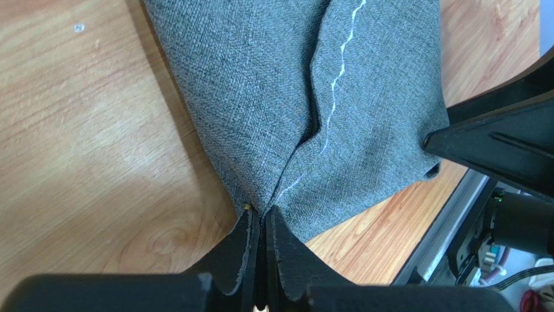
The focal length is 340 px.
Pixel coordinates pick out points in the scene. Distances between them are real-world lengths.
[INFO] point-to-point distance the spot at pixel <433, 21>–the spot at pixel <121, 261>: 22.7 cm
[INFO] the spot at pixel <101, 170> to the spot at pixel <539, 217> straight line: 41.2 cm
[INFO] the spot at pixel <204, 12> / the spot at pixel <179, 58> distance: 2.0 cm
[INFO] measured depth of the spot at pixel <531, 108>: 19.1 cm
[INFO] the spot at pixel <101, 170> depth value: 11.9 cm
